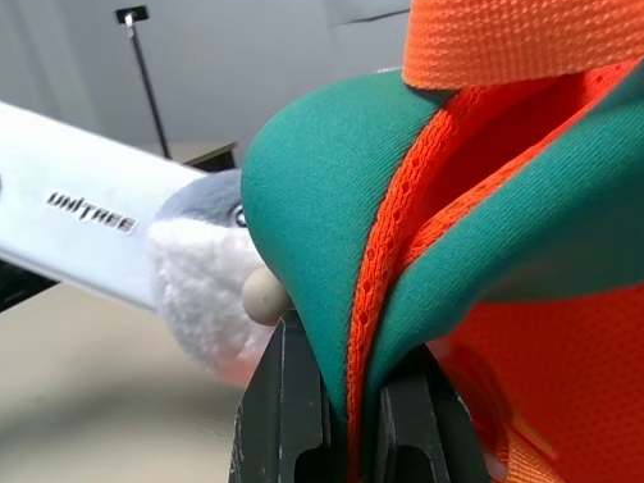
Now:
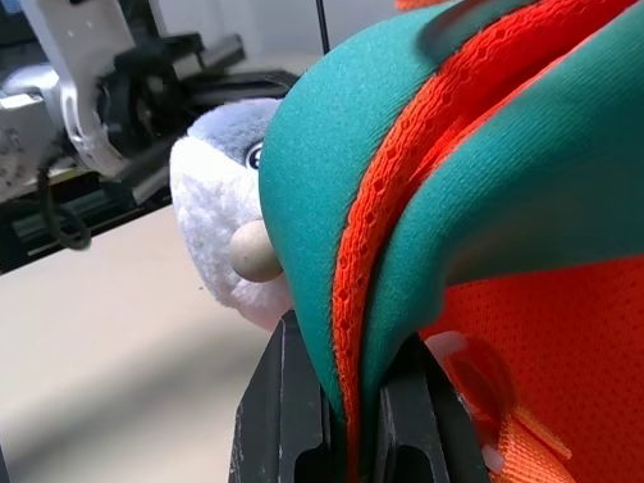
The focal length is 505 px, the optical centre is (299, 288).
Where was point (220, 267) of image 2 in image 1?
moved
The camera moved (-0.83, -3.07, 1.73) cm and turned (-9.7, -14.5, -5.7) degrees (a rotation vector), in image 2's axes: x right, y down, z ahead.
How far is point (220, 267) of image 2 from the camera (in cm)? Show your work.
Same point in image 1: it moved, so can't triangulate
Depth ≈ 14.2 cm
